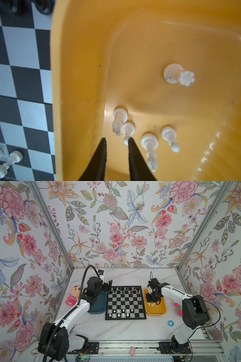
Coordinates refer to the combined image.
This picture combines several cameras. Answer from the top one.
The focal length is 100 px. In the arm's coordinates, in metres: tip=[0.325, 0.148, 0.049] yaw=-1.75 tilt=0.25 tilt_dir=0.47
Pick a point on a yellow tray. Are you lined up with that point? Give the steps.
Yellow tray: at (77, 62)
Where the gripper would land: (116, 136)
Error right in the picture ≈ -0.021 m
Error up in the picture ≈ 0.069 m
Picture right, in the arm's axes = (cos(yaw), sin(yaw)) = (cos(-1.75), sin(-1.75)) = (-0.178, -0.984)
Picture up, in the arm's axes = (-sin(yaw), cos(yaw)) = (0.984, -0.178)
Move = error right * picture right + error up * picture up = -0.021 * (-0.178, -0.984) + 0.069 * (0.984, -0.178) = (0.072, 0.008) m
Goal = tip + move = (0.325, 0.148) + (0.072, 0.008) = (0.397, 0.156) m
Length of the move = sqrt(0.072^2 + 0.008^2) = 0.072 m
Lined up (within 0.02 m)? 0.072 >= 0.02, so no
